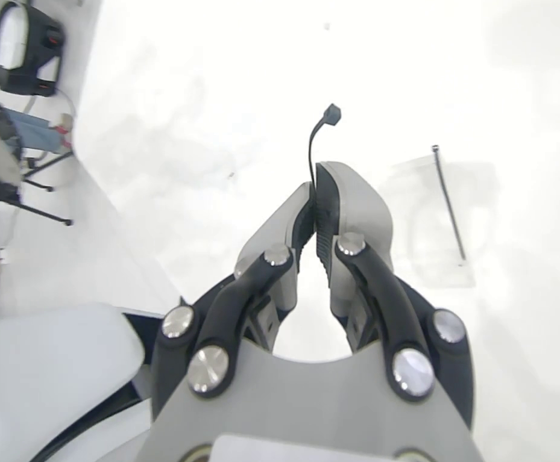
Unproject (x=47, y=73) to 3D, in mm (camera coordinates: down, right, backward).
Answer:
(-1377, -1979, -2354)

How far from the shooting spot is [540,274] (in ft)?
0.584

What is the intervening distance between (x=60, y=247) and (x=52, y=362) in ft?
9.420

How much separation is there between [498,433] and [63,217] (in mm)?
3238

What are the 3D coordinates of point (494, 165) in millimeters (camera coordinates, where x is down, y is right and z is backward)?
(-48, 163, -178)

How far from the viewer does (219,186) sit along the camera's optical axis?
0.363 metres

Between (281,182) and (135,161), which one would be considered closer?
(281,182)

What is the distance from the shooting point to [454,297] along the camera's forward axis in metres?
0.216

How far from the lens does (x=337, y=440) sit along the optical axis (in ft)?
0.189

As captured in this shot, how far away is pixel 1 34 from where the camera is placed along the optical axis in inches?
83.17

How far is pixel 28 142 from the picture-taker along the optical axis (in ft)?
7.178

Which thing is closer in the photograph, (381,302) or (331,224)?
(381,302)

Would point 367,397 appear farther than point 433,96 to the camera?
No

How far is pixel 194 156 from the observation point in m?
0.386

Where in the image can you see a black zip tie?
(324, 123)

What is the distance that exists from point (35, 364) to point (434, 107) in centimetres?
52.6

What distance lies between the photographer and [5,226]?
11.744 ft
